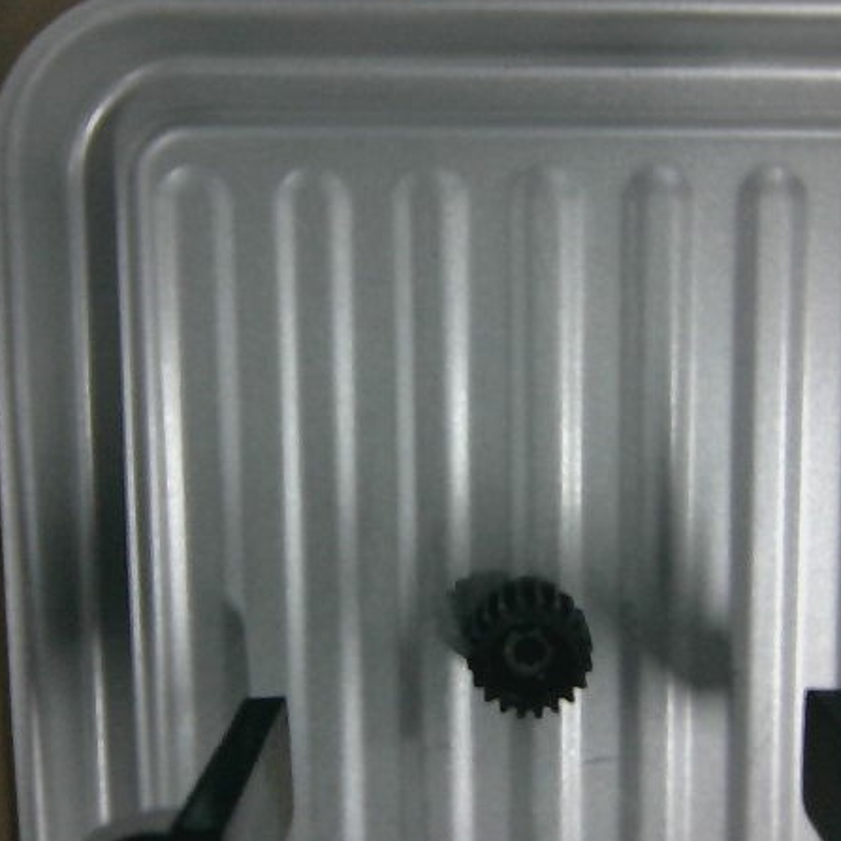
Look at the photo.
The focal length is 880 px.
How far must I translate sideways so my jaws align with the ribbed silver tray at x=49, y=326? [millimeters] Left: 85mm.
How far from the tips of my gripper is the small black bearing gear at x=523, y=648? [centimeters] 1.8cm.
